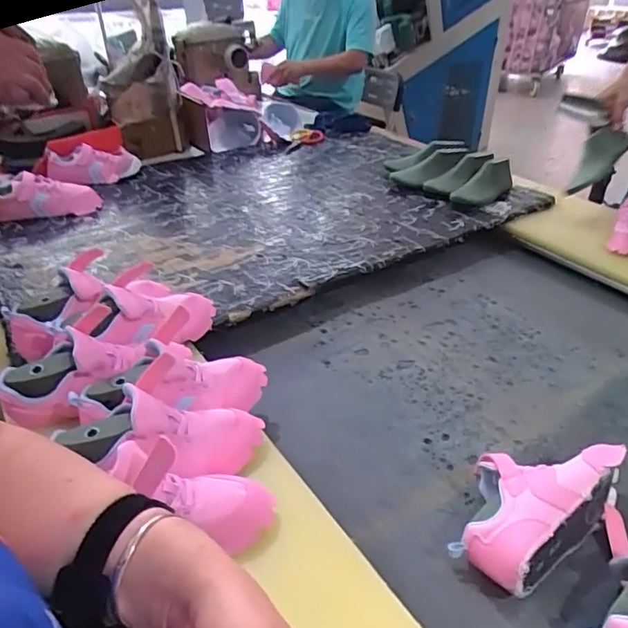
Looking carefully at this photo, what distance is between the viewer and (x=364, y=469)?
68.8cm

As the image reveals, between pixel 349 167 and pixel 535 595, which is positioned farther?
pixel 349 167

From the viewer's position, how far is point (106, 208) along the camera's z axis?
1248mm

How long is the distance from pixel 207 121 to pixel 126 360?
1.23m

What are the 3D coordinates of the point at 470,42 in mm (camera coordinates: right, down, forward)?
(701, -1215, 2372)

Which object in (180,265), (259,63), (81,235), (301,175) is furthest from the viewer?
(259,63)

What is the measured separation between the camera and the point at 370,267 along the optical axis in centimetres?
101.9

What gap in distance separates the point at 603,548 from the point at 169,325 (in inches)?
22.13

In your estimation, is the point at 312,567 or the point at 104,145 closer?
the point at 312,567

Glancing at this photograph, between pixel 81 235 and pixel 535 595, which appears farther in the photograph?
pixel 81 235

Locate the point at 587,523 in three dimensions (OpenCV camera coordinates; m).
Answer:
(0.310, 0.238, 0.601)

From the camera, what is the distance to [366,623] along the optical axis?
48.8 centimetres

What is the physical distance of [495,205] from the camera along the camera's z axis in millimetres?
1180

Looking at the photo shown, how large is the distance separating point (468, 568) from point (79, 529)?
16.41 inches

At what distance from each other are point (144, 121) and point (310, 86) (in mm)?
863

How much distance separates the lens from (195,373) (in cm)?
67.8

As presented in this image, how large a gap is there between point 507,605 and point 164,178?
1.28 meters

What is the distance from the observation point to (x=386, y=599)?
50.2cm

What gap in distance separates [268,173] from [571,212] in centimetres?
76.1

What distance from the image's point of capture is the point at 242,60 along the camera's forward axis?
87.14 inches

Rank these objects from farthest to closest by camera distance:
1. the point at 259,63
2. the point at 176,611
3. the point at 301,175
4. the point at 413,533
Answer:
1. the point at 259,63
2. the point at 301,175
3. the point at 413,533
4. the point at 176,611

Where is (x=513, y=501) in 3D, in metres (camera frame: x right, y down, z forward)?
(0.214, 0.202, 0.570)

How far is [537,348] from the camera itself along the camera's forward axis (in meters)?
0.89
